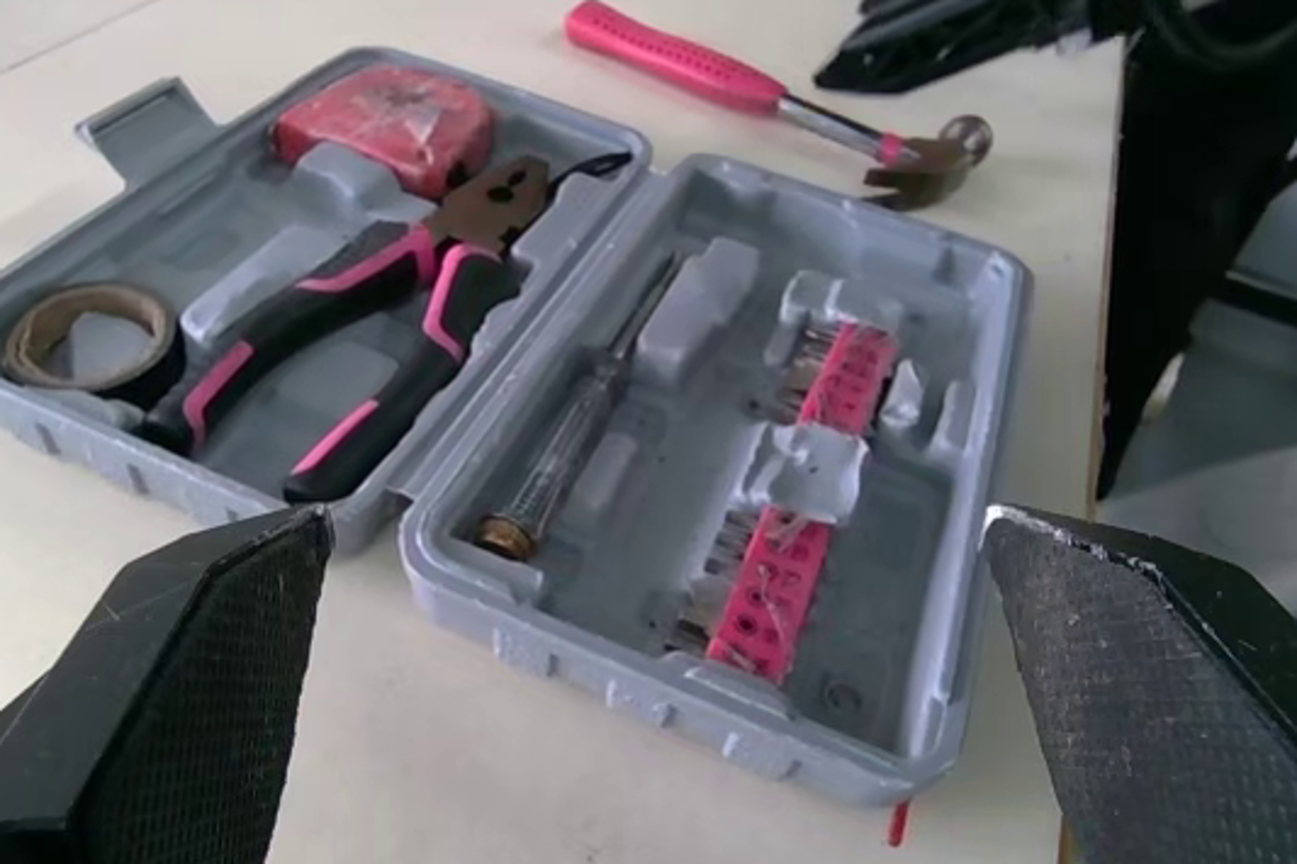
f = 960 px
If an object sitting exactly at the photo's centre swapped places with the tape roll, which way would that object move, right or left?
left

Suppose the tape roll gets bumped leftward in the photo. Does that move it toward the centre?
no

